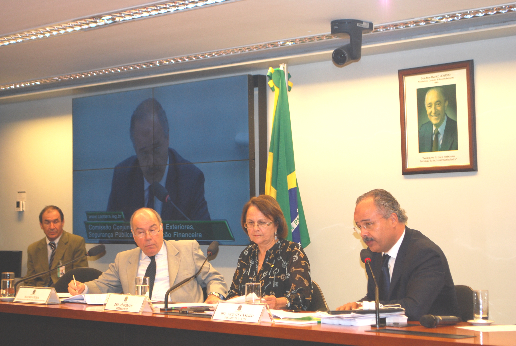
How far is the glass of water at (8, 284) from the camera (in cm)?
616.2
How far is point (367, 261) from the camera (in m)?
4.518
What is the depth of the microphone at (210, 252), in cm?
543.8
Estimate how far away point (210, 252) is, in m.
5.409
